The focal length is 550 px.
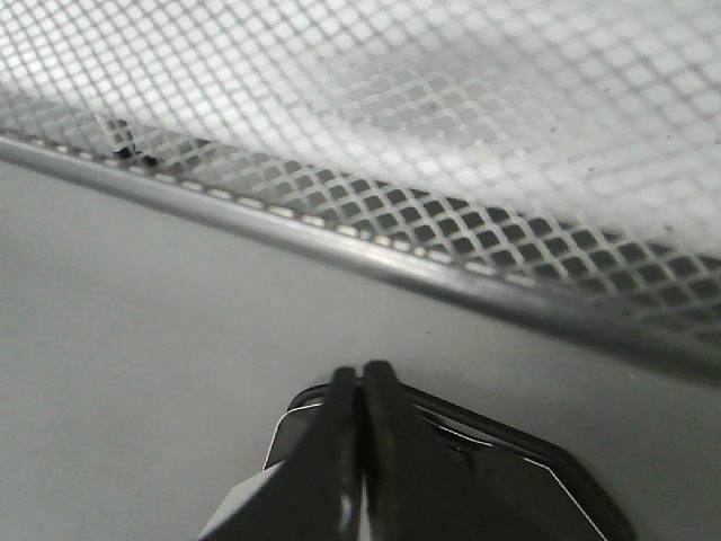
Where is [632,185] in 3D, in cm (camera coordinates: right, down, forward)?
(8.2, -2.1, 16.6)

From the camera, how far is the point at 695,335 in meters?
0.169

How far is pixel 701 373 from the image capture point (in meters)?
0.173

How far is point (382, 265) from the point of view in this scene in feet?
0.659

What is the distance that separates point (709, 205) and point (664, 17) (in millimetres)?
57

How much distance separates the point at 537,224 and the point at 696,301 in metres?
0.051

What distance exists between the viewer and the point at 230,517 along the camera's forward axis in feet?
0.217

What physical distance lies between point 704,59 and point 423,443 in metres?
0.147

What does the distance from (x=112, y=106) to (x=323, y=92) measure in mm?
100

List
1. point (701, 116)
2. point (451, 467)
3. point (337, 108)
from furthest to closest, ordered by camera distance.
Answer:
1. point (337, 108)
2. point (701, 116)
3. point (451, 467)

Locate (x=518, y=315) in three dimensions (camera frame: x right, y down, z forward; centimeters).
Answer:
(5.4, 1.9, 18.7)

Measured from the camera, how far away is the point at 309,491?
7.0 centimetres

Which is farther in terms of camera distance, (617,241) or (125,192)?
(125,192)

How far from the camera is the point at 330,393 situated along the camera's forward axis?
0.327ft

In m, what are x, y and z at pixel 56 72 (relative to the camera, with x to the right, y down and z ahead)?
(-0.133, -0.082, 0.249)

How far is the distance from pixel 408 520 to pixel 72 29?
0.261 m

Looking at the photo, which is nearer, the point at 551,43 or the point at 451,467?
the point at 451,467

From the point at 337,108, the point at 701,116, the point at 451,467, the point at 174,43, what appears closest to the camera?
the point at 451,467

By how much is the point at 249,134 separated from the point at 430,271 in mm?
88

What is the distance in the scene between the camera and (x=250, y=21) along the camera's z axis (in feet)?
0.710

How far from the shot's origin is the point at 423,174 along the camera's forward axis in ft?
0.626

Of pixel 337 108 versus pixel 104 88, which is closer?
pixel 337 108

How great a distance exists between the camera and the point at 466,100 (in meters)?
0.184
